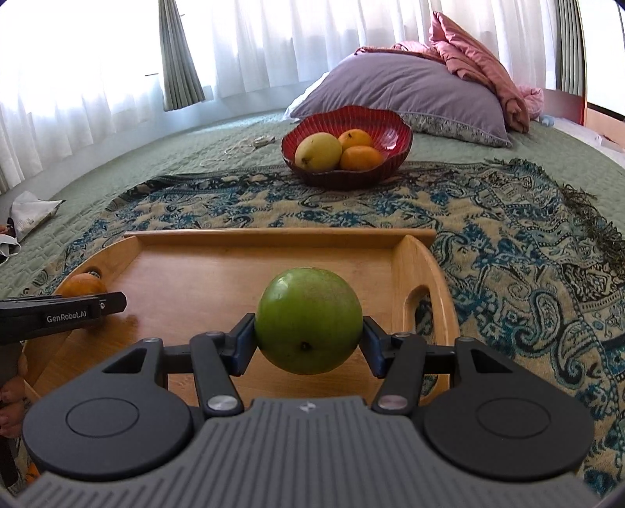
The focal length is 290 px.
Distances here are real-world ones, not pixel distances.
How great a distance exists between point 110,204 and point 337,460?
641mm

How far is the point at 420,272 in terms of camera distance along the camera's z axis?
199 mm

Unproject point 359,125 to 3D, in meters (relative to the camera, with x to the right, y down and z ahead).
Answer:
(0.091, -0.230, 0.501)

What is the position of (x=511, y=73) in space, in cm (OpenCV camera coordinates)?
(101.1, -88.2, 99.0)

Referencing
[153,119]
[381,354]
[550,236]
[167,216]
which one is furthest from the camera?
[153,119]

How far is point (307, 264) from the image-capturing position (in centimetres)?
26.3

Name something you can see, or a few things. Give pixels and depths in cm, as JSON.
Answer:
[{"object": "purple pillow", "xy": [398, 86], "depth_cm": 69.8}, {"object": "red bowl", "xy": [391, 120], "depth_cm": 46.4}, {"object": "yellow fruit", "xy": [318, 151], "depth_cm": 41.2}, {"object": "green apple", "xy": [308, 320], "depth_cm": 10.8}]

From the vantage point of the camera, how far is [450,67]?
67.0 centimetres

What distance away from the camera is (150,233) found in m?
0.326

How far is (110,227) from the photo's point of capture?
43.5 cm

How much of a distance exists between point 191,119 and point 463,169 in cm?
173.1

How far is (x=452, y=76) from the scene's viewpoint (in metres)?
0.656

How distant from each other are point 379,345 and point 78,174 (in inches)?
57.13

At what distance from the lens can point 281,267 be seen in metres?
0.264

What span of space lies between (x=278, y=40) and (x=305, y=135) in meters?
1.200

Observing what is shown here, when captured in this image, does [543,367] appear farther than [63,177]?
No

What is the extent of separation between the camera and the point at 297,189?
434 millimetres

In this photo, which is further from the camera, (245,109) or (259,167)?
(245,109)
